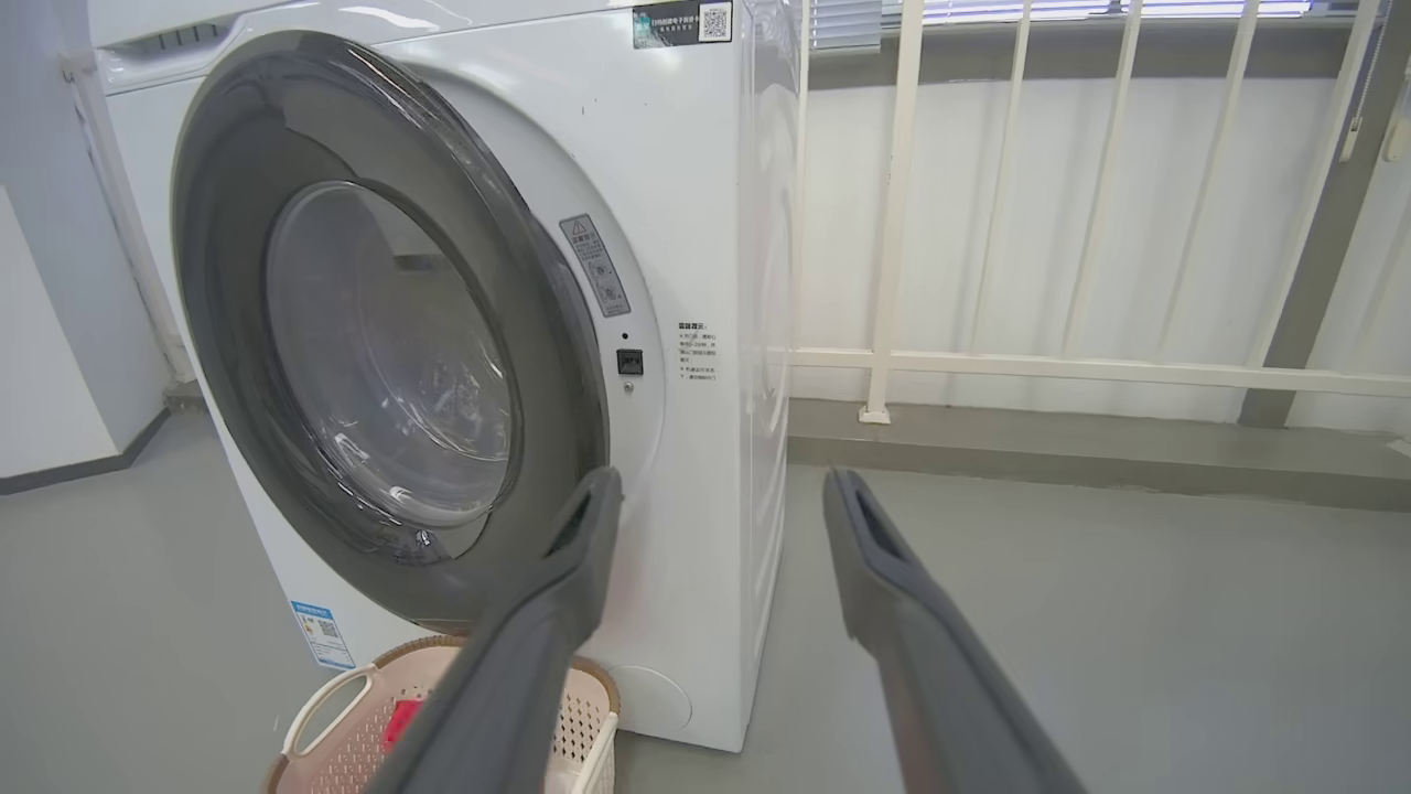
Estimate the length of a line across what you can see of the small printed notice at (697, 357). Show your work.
Real size ≈ 4.5 cm
Edges: (697, 322), (697, 379)
Size in pixels = 379 - 322 = 57 px
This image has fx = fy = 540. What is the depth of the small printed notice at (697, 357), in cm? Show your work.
Depth = focal length · real size / size in pixels = 540 · 4.5 / 57 = 42.6 cm
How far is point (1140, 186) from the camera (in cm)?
114.3
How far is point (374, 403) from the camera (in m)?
0.577
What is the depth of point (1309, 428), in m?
1.248
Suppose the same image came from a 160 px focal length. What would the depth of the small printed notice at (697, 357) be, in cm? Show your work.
Depth = focal length · real size / size in pixels = 160 · 4.5 / 57 = 12.6 cm
